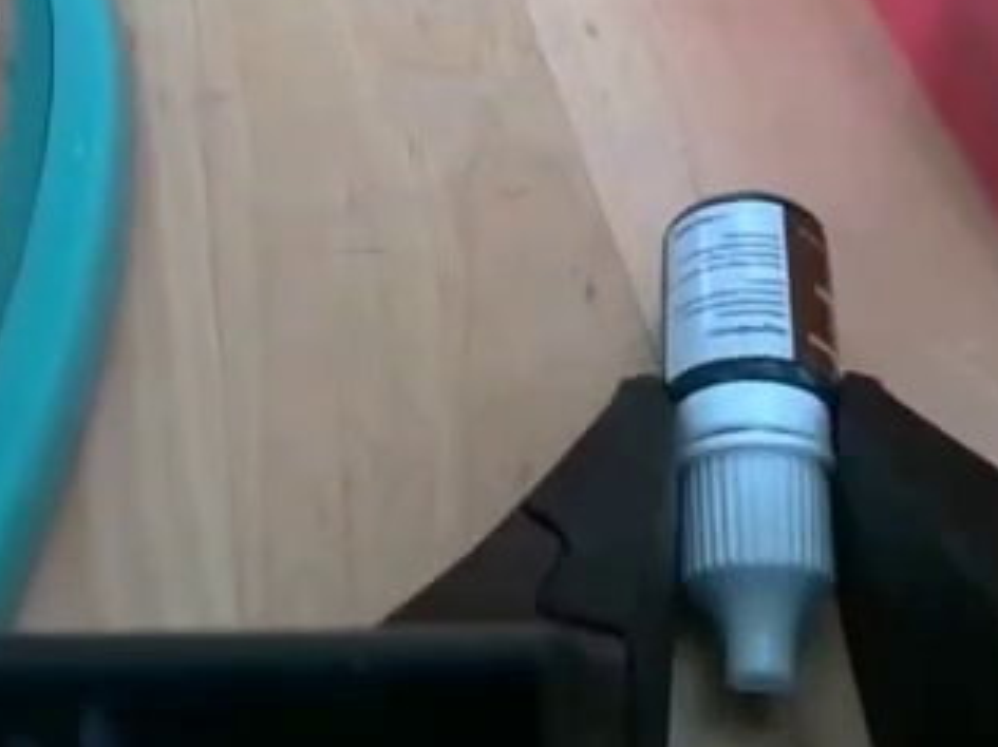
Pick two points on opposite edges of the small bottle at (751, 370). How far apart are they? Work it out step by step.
Actual size ≈ 4.7 cm
Edge pixels: (742, 194), (770, 693)
Size in the image = √((770 − 742)² + (693 − 194)²) = 500 px
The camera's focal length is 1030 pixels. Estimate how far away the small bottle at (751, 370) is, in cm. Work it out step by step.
Depth = focal length × actual size / size in the image = 1030 × 4.7 / 500 = 9.7 cm
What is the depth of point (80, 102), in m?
0.105
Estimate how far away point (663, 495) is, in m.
0.079
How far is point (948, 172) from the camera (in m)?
0.122
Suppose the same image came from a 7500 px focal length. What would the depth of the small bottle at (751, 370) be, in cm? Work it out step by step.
Depth = focal length × actual size / size in the image = 7500 × 4.7 / 500 = 70.5 cm
